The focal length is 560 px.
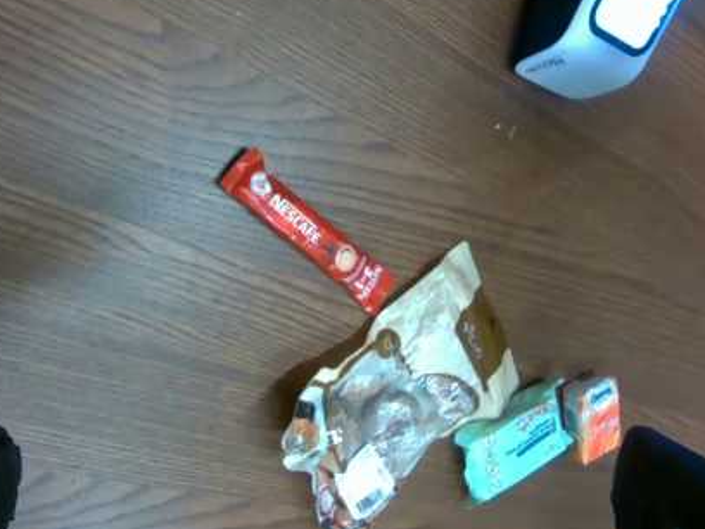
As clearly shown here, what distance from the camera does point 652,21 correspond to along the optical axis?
441 mm

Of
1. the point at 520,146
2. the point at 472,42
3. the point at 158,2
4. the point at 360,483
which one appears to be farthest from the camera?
the point at 520,146

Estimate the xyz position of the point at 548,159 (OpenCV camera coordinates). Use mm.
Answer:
(172, -93, 509)

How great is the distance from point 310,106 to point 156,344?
0.19 metres

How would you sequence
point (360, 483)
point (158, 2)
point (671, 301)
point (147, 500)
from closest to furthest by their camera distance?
point (158, 2), point (147, 500), point (360, 483), point (671, 301)

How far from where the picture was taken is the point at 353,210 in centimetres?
41.6

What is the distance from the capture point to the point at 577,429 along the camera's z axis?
1.783 ft

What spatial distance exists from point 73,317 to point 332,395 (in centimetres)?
18.3

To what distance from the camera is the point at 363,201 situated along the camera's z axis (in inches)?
16.52

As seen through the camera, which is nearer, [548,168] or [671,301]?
[548,168]

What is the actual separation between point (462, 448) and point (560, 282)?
0.18 meters

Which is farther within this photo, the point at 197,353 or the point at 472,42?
the point at 472,42

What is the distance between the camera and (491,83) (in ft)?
1.53

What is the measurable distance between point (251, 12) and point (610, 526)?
628 mm

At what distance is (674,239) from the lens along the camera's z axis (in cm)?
61.8

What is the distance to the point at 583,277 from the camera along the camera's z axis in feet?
1.82

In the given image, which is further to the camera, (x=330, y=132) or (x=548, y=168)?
(x=548, y=168)

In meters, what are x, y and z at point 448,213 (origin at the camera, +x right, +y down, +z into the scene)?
(0.076, -0.041, 0.462)

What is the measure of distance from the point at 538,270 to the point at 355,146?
0.22m

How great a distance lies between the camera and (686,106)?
59.9 cm

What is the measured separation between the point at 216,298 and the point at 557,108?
1.123 feet

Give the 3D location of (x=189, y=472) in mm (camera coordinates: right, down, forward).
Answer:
(-113, 144, 380)

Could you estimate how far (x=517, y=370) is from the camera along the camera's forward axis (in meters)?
0.53
